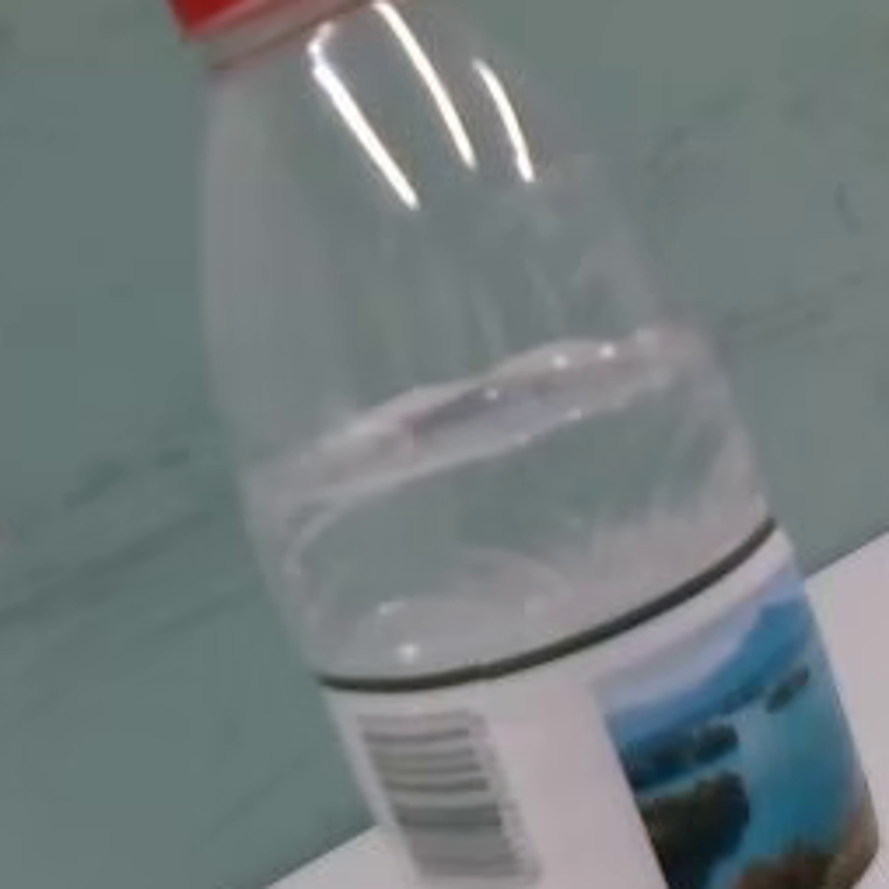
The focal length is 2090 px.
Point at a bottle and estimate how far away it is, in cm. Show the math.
Location: (526, 561)
Opposite edges: (306, 656), (759, 479)
Size in pixels = √((759 - 306)² + (656 - 479)²) = 486 px
Physical size ≈ 6.1 cm
Depth = focal length × physical size / size in pixels = 2090 × 6.1 / 486 = 26.2 cm
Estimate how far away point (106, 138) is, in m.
0.545
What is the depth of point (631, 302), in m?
0.258
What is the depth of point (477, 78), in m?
0.255
